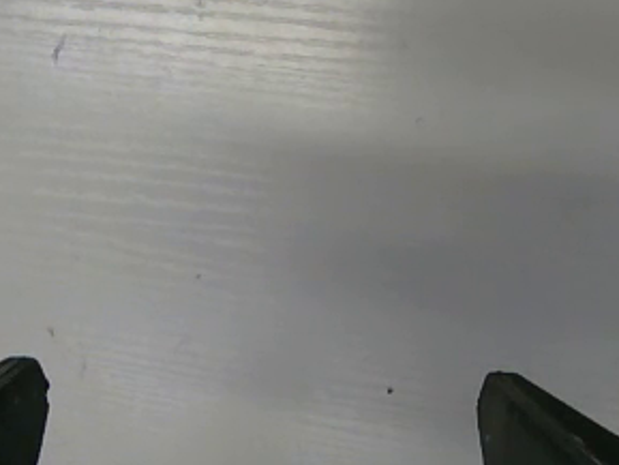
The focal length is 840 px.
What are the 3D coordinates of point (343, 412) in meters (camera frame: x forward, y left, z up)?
(0.291, -0.012, -0.063)

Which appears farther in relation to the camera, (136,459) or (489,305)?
(136,459)

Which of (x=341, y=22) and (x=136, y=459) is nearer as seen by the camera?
(x=341, y=22)

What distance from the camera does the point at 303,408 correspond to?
0.293 metres

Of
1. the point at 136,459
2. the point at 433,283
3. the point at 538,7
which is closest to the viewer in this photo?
the point at 538,7

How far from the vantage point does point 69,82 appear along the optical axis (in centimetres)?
27.8

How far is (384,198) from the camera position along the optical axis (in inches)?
10.82

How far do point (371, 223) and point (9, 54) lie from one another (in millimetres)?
132

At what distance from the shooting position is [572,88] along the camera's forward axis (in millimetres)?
262

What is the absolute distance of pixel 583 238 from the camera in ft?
0.887

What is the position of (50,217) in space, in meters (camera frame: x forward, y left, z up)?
(0.289, 0.089, 0.005)

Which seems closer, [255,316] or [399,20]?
[399,20]

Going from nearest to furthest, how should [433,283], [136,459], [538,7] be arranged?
1. [538,7]
2. [433,283]
3. [136,459]

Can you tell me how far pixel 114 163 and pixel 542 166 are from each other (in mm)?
139

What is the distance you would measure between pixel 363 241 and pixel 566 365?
80 mm

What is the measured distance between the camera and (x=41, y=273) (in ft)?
0.961

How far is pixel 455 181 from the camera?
0.890ft

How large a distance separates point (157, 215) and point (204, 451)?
8.7 cm

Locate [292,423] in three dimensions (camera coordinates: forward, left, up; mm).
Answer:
(294, 6, -67)

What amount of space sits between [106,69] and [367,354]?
0.128 metres

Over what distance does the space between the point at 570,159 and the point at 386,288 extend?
71 mm

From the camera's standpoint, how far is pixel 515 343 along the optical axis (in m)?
0.280

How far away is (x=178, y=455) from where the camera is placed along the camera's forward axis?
30.1 cm
